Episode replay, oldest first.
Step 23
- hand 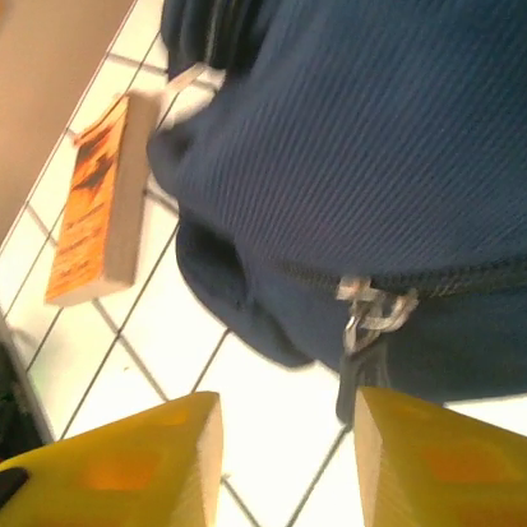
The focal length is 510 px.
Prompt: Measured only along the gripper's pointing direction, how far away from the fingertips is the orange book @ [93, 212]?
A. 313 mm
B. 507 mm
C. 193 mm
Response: A. 313 mm

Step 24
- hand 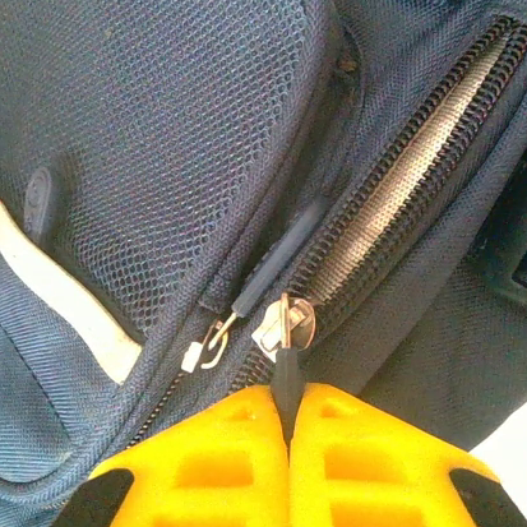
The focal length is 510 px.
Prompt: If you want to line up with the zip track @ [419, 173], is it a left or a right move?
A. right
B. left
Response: A. right

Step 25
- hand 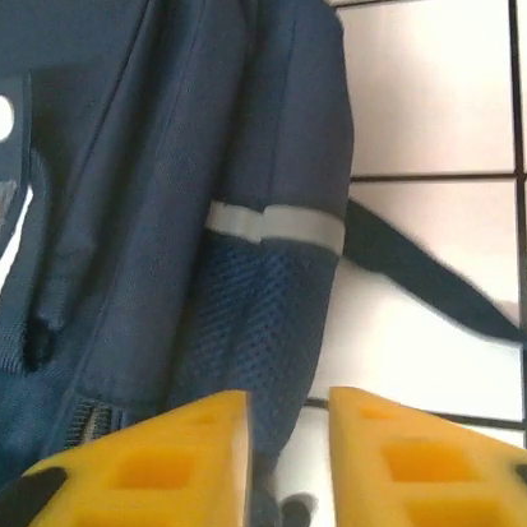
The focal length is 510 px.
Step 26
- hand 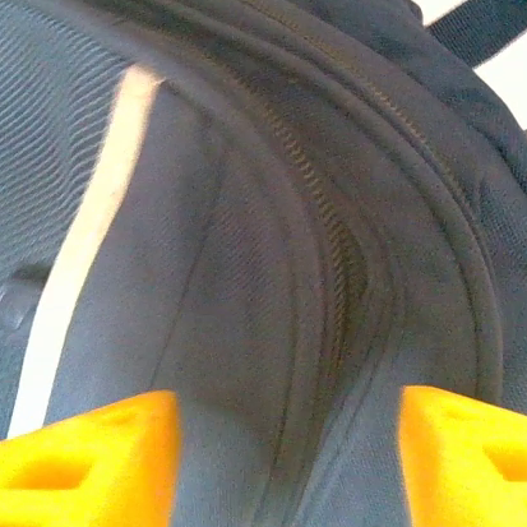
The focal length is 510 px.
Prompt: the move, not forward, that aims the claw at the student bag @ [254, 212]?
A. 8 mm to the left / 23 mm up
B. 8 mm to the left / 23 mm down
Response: A. 8 mm to the left / 23 mm up

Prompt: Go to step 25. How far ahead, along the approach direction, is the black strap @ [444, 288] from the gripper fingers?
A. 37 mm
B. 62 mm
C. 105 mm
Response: C. 105 mm

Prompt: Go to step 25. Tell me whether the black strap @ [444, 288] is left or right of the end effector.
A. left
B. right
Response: B. right

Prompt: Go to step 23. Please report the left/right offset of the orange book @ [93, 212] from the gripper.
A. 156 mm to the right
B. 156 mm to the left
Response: B. 156 mm to the left

